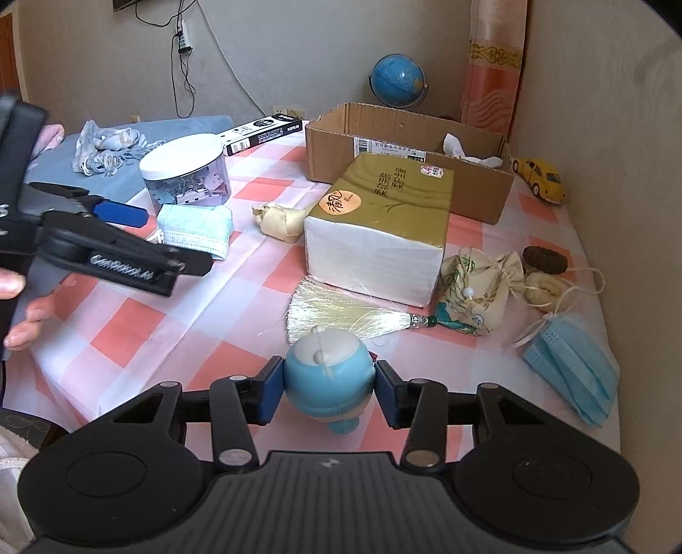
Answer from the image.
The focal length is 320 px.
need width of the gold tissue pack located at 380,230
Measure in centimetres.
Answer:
9.5 centimetres
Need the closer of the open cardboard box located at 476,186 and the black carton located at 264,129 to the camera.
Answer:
the open cardboard box
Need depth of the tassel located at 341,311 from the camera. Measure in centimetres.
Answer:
23.3 centimetres
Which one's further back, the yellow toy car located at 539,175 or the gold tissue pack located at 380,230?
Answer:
the yellow toy car
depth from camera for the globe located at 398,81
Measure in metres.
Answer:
0.928 metres
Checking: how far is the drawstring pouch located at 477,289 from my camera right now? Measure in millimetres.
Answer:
209 millimetres
